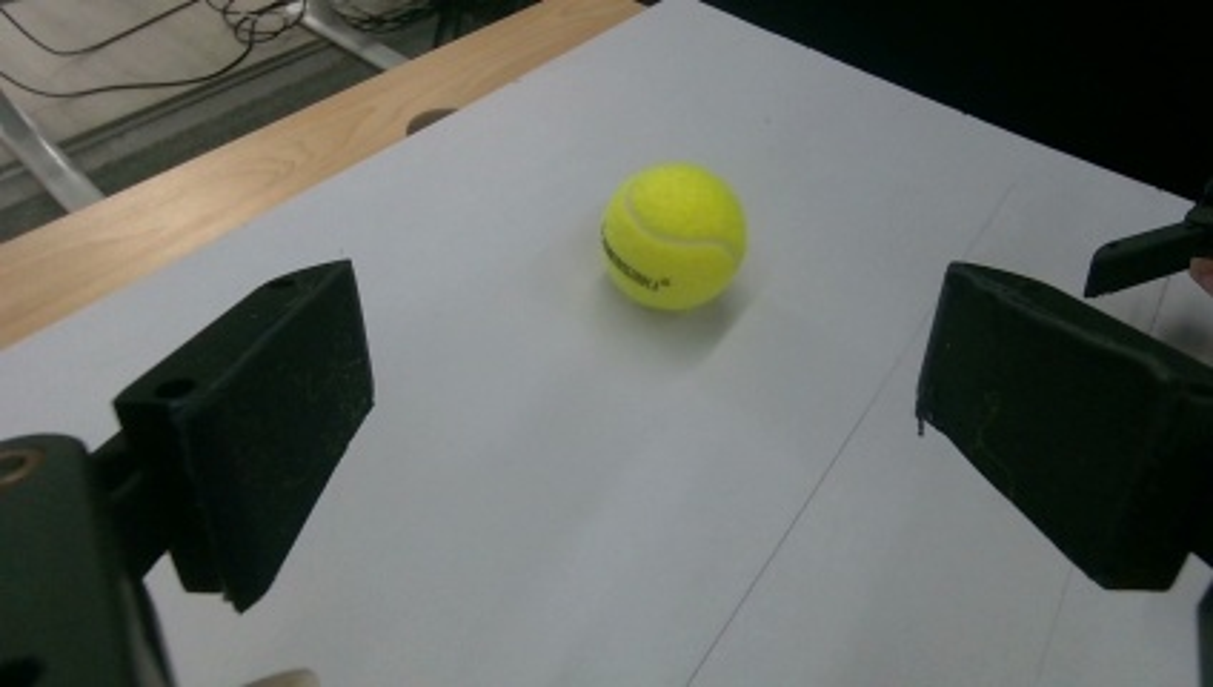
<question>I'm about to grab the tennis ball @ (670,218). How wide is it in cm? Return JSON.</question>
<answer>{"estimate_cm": 6.3}</answer>
